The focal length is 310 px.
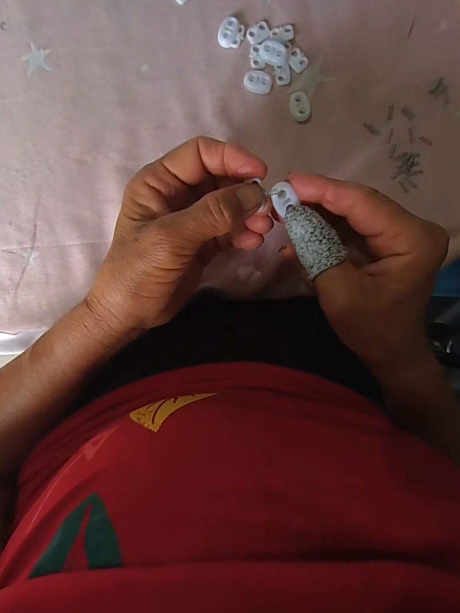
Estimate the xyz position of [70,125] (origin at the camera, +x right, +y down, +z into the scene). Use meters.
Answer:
(-0.128, -0.145, 0.251)

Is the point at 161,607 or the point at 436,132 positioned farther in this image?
the point at 436,132

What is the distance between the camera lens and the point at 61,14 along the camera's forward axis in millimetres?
250

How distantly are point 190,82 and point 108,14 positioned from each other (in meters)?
0.08

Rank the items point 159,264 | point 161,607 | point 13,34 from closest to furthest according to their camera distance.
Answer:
1. point 161,607
2. point 159,264
3. point 13,34

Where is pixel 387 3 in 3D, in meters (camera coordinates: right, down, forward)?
(0.128, -0.246, 0.255)

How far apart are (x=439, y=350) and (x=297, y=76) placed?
1.619 ft

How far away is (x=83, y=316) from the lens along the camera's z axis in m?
0.19

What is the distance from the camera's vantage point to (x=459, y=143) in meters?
0.26

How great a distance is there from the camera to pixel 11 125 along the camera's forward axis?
252 millimetres

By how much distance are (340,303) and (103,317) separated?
5.43 inches

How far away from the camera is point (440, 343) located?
55.6 centimetres

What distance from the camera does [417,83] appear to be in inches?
10.14

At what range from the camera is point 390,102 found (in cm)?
25.8

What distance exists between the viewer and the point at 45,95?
0.25 m

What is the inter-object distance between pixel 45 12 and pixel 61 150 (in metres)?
0.11

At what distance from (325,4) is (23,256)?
320 mm

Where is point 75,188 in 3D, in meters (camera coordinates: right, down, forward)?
(-0.126, -0.096, 0.254)

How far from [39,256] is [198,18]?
0.760ft

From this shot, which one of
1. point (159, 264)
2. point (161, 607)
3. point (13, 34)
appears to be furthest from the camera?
point (13, 34)

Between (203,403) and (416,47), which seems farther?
(416,47)

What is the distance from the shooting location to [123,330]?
194 millimetres

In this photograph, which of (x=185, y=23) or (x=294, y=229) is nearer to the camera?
(x=294, y=229)
